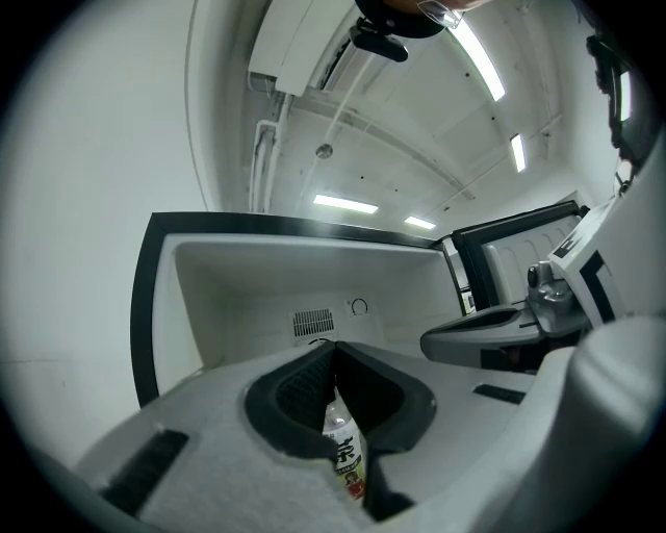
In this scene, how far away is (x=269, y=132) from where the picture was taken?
1.218 m

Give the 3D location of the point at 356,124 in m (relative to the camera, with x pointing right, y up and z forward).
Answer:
(0.343, 2.004, 1.752)

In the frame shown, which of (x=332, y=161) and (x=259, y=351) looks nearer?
(x=259, y=351)

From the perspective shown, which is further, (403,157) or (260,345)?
(403,157)

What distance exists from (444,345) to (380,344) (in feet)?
0.835

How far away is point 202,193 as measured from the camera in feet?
3.374

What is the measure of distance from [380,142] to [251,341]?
301.2 cm

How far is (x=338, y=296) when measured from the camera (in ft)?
1.174

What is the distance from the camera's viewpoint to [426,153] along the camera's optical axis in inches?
88.50

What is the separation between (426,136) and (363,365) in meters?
3.277

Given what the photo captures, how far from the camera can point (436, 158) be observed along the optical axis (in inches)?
92.31

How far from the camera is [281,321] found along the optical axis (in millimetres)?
293

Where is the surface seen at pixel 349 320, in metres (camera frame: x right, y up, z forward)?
(0.040, -0.126, 0.353)

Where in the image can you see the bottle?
(343, 458)

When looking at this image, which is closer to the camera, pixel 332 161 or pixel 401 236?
pixel 401 236

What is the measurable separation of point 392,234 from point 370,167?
121.29 inches

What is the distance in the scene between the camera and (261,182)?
1761mm

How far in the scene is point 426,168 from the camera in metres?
2.646
